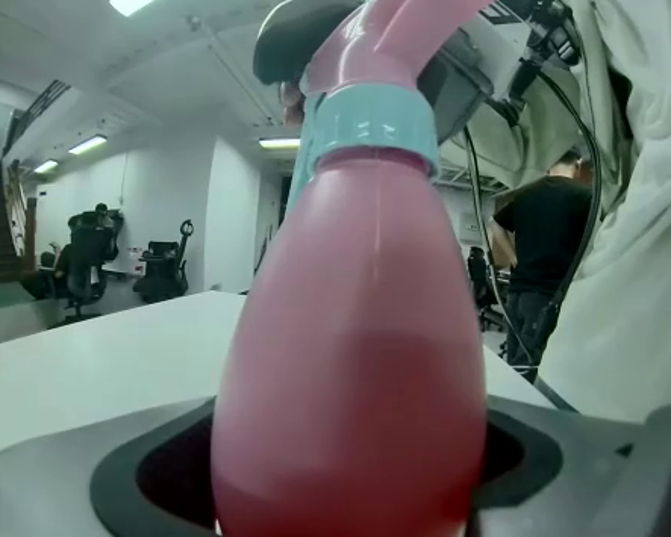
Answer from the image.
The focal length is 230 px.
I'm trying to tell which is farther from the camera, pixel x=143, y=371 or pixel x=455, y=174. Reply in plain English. Of pixel x=143, y=371 and pixel x=455, y=174, the one sitting further away is pixel x=455, y=174.
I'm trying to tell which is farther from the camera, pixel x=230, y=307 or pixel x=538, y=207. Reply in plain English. Comparing how far pixel x=230, y=307 and pixel x=538, y=207 are from the camera, the farther is pixel x=538, y=207.
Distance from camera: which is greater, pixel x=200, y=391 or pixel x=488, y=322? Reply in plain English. Between pixel x=200, y=391 and pixel x=488, y=322, the one lying at greater depth is pixel x=488, y=322.
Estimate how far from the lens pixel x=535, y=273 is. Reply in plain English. Pixel x=535, y=273 has a depth from the camera of 80.4cm.
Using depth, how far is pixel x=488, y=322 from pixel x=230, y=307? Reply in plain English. The distance of pixel x=488, y=322 from pixel x=230, y=307 is about 343.3cm.
